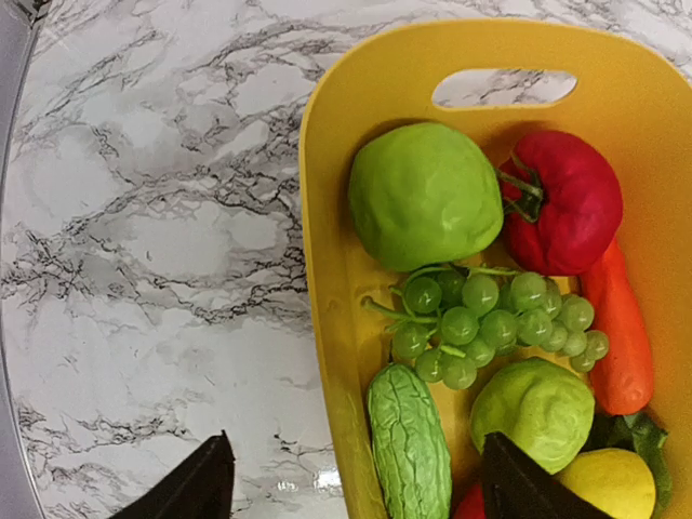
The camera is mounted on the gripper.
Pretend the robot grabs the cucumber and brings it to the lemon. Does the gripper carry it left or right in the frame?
right
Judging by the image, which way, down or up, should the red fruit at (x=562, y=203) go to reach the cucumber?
down
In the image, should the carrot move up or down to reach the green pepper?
up
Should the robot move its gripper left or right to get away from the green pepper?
left
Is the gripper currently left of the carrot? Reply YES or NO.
YES
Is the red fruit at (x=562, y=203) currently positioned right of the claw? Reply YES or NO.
YES
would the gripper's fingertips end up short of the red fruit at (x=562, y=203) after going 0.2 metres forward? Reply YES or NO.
NO
